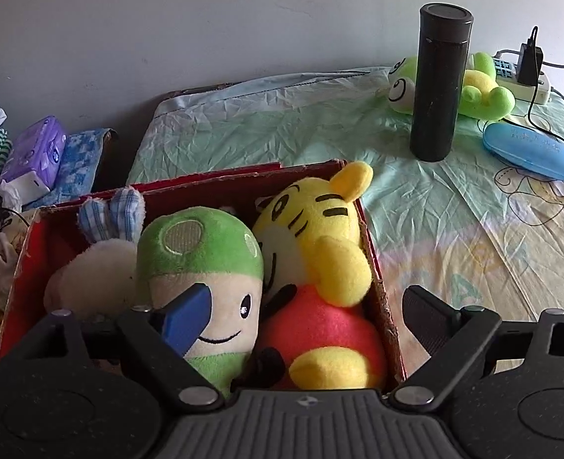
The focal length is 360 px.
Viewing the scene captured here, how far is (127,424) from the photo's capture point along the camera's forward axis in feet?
0.16

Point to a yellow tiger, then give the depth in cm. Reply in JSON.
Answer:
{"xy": [309, 233], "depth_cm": 23.0}

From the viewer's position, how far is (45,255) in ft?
0.98

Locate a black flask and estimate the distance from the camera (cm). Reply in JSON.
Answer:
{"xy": [440, 84], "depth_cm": 36.9}

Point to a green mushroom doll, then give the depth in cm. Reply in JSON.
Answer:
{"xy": [200, 263], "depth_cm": 18.6}

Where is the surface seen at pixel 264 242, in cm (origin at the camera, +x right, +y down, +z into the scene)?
(-1.2, 0.9, 25.7)

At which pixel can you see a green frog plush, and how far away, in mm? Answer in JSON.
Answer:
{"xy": [482, 89], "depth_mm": 451}

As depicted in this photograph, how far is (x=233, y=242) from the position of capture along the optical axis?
0.20m

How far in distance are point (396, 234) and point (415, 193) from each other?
68 millimetres

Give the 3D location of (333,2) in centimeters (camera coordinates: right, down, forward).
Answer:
(8.0, -37.4, 52.4)

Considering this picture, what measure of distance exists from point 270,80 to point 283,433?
2.024 feet

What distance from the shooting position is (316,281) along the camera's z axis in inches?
8.83

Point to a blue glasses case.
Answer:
(529, 151)

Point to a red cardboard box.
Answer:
[368, 223]

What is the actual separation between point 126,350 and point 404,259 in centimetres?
33.8

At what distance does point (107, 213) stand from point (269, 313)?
0.16 metres

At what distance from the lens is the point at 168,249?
7.43 inches

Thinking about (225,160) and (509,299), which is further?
(225,160)

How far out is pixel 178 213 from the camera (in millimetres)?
205

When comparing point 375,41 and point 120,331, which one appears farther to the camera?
point 375,41

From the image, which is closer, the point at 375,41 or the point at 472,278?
the point at 472,278

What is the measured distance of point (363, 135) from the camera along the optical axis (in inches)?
19.69

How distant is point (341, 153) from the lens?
18.98 inches
